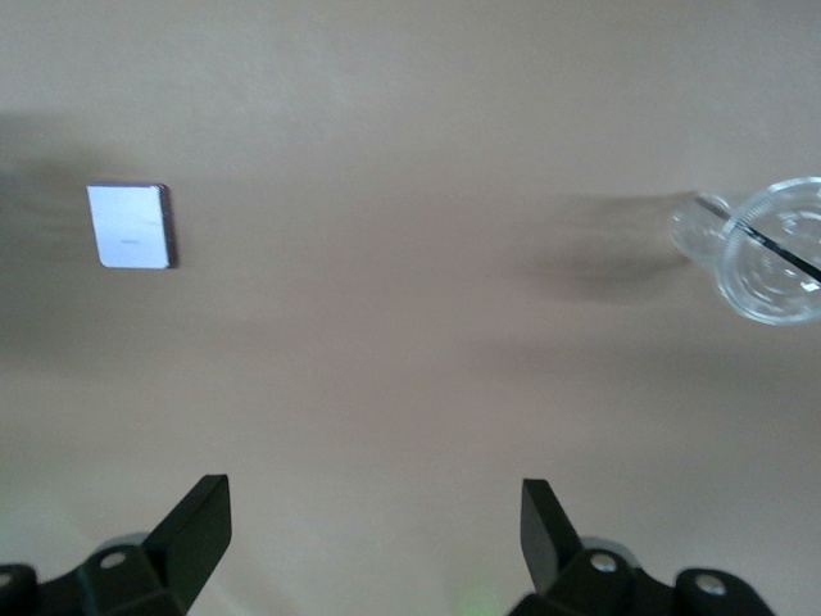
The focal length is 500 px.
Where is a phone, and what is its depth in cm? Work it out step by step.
Position in the image: (130, 227)
Edge pixels: (127, 184), (137, 268)
Span in pixels = √((137 − 127)² + (268 − 184)²) = 85 px
Real span ≈ 8.5 cm
Depth = focal length × real span / span in pixels = 500 × 8.5 / 85 = 50.0 cm
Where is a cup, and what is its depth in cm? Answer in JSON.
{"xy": [765, 245], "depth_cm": 33.0}
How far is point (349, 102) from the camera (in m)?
0.46
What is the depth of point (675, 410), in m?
0.52
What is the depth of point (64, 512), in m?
0.65
